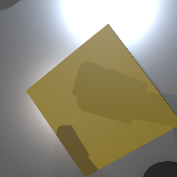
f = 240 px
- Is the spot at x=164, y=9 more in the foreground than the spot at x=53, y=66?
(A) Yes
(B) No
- (A)
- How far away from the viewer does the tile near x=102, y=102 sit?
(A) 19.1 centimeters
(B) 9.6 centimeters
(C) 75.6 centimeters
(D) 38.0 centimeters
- (A)
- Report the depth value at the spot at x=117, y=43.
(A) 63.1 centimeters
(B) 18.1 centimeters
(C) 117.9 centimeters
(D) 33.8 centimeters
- (B)
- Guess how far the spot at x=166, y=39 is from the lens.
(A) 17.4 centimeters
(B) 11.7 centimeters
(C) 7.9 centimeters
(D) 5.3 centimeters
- (A)
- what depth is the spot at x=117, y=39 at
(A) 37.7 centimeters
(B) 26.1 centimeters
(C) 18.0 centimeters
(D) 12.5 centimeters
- (C)
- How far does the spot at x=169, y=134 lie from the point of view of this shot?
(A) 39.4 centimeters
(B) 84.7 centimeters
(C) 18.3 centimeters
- (C)
